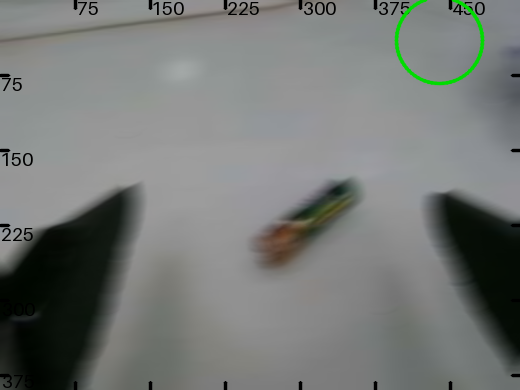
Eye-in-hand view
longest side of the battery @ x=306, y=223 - 4.2 centimetres.
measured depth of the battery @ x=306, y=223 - 13.3 centimetres.
